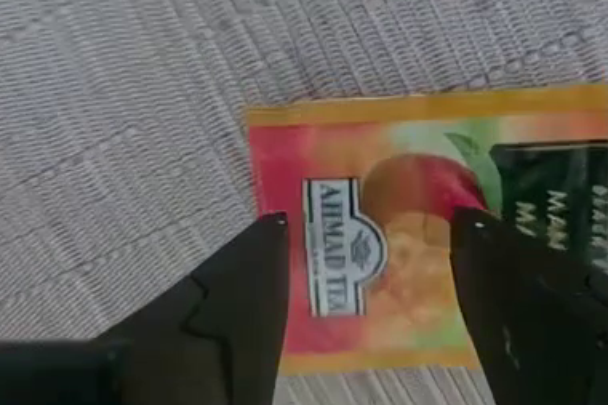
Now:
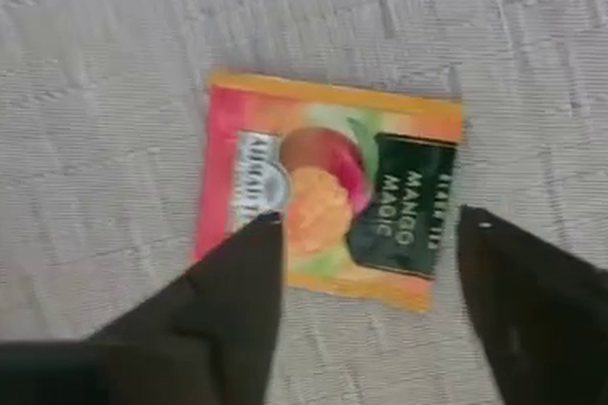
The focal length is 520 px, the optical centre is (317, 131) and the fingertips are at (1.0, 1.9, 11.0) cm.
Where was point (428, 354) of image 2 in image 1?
out of view
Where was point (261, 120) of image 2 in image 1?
[326, 161]
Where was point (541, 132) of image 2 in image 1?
out of view
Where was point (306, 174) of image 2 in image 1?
[405, 222]
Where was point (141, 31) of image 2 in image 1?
[136, 68]
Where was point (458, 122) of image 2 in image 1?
[604, 109]
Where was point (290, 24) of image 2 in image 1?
[339, 18]
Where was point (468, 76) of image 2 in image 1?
[606, 40]
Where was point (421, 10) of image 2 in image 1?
out of view
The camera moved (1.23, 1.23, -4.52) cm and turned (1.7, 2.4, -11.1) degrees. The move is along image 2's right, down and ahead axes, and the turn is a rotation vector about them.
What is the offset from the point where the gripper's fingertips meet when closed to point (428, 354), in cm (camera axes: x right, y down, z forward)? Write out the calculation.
Match in image 1: out of view, so can't triangulate
Depth by eye ~ 16.6 cm
Right of the camera = (x - centre x) * depth / focal length = (428 - 317) * 16.6 / 520 = 3.5 cm
Down from the camera = (y - centre y) * depth / focal length = (354 - 131) * 16.6 / 520 = 7.1 cm
From the fingertips = (right, down, depth) - fingertips = (3.5, 7.1, 16.6) - (1.0, 1.9, 11.0) = (2.5, 5.2, 5.6) cm
Would closing now pinch that exact spot? no
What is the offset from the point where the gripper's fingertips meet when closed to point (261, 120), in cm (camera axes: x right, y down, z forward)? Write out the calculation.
Match in image 1: (326, 161)
Lens distortion: small
Corrected for the turn = (326, 161) rotated by (-1.7, -2.4, 11.1) degrees = (297, 176)
Disparity in y = 176 - 120 = 56 px
Pixels from centre = 176 - 131 = 45 px
Depth = (focal length * move down - pixels from centre * move ahead) / disparity = (520 * 1.23 - 45 * (-4.52)) / 56 = (639.6 - (-203.4)) / 56 = 843 / 56 = 15.1 cm
Right of the camera = (x - centre x) * depth / focal length = (261 - 317) * 15.1 / 520 = -1.6 cm
Down from the camera = (y - centre y) * depth / focal length = (120 - 131) * 15.1 / 520 = -0.3 cm
From the fingertips = (right, down, depth) - fingertips = (-1.6, -0.3, 15.1) - (1.0, 1.9, 11.0) = (-2.6, -2.2, 4.1) cm
Would closing now pinch that exact spot? no
